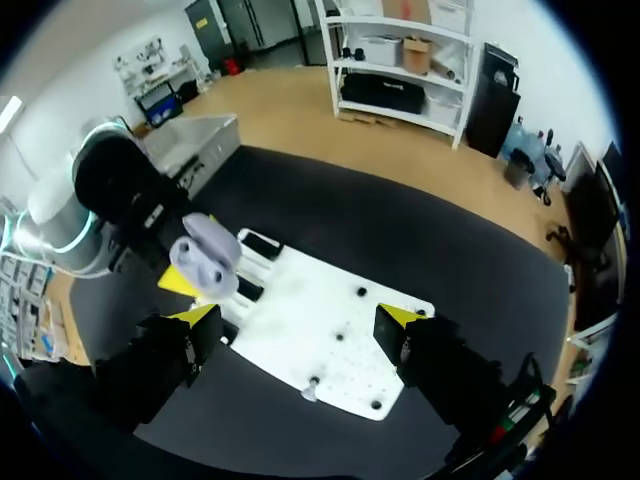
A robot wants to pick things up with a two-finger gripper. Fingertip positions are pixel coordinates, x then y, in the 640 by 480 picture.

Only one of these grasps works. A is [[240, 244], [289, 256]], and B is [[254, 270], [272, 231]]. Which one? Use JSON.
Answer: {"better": "B", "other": "blocked"}

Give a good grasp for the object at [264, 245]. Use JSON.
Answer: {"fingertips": [[261, 270], [266, 232]]}

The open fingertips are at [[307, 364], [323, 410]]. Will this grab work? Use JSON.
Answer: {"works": true}

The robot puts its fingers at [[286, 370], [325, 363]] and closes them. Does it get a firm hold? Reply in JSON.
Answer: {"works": false, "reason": "misses"}

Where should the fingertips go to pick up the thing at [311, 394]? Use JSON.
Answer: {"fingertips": [[296, 385], [327, 389]]}

